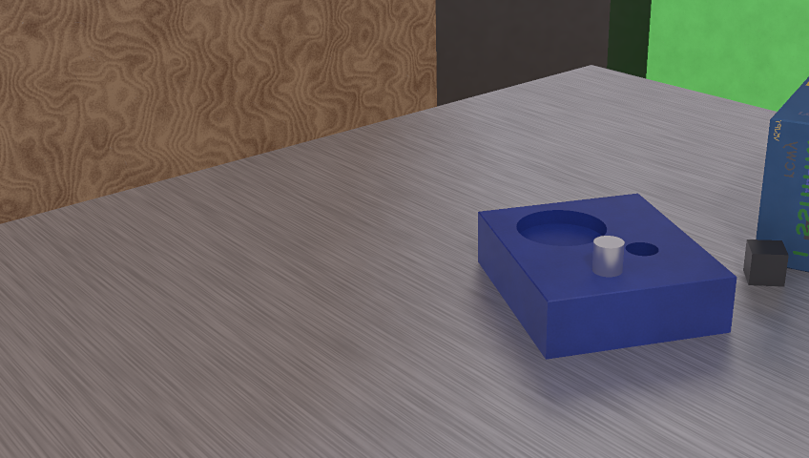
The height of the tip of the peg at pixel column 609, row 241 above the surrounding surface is 1.4 cm.
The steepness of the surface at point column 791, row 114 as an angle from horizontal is 0°.
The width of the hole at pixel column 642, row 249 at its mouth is 1.5 cm.
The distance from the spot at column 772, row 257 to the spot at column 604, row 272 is 10.1 cm.
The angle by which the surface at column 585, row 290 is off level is 1°.
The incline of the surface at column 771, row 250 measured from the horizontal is 2°.
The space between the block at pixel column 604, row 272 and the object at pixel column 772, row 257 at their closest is 3.2 cm.
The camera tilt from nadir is 66°.
